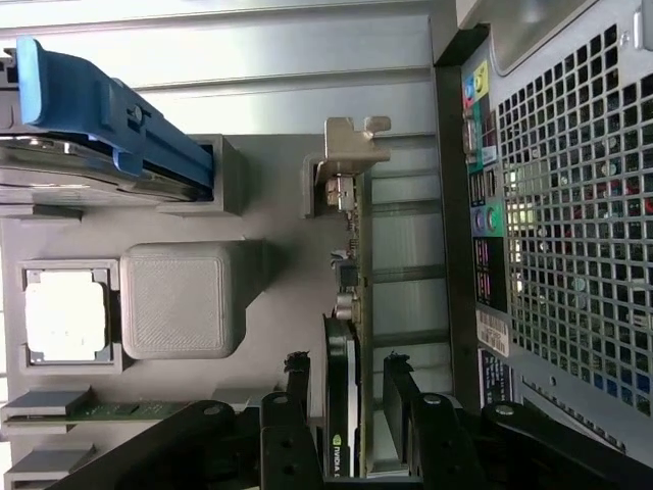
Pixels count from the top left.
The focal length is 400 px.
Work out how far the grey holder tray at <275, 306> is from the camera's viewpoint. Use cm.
23.9
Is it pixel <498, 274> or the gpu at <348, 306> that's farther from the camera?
pixel <498, 274>
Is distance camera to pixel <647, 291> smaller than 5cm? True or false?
False
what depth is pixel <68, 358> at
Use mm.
224
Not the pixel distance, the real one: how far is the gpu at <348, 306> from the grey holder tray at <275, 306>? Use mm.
79
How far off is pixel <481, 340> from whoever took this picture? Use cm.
22.4
